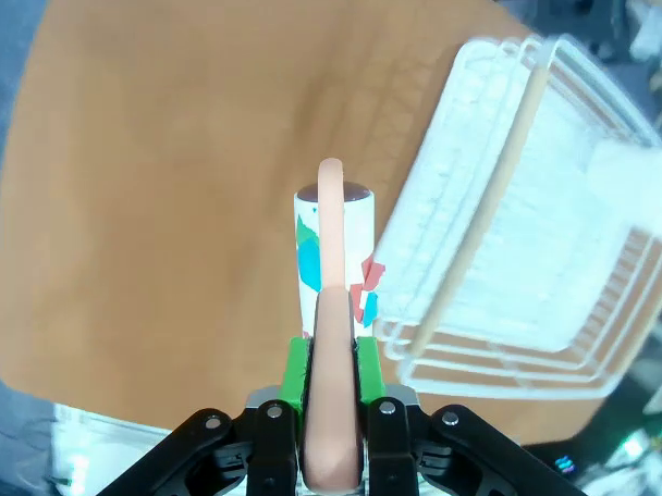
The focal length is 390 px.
Input: How far is pixel <63, 184> from where the picture was taken?
A. 300 mm
B. 585 mm
Output: A
Input: How far is pixel <295, 136> from where the picture was taken?
A. 177 mm
B. 346 mm
Output: B
Input: How far is pixel <73, 81> from where the picture was taken?
A. 80 mm
B. 271 mm
C. 500 mm
D. 147 mm
Output: B
Input: How far is pixel <621, 446> from where the picture was taken?
A. 1261 mm
B. 645 mm
Output: A
Input: How far is pixel <322, 301> from where the picture was taken?
A. 156 mm
B. 754 mm
C. 343 mm
D. 71 mm
Output: A
